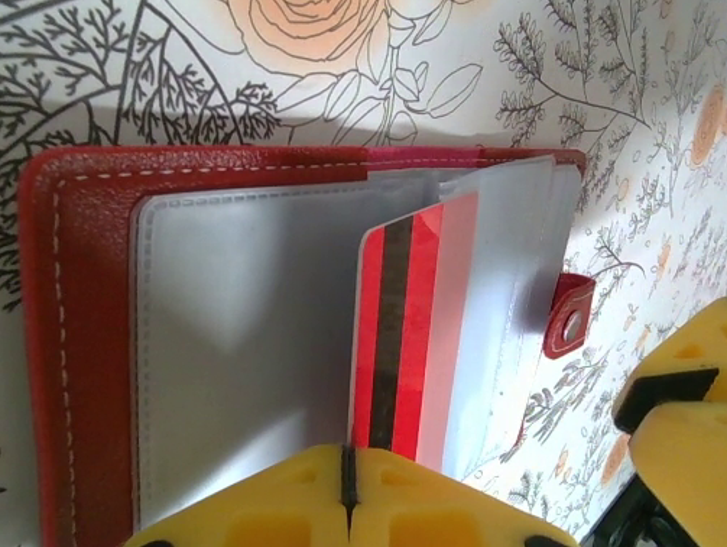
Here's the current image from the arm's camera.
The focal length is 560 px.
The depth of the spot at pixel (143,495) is 0.088 metres.
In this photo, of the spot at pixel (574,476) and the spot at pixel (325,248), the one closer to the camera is the spot at pixel (325,248).
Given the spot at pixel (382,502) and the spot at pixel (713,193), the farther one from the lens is the spot at pixel (713,193).
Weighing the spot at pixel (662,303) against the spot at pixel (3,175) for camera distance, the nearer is the spot at pixel (3,175).
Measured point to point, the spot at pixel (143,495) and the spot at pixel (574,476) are 0.267 metres apart.
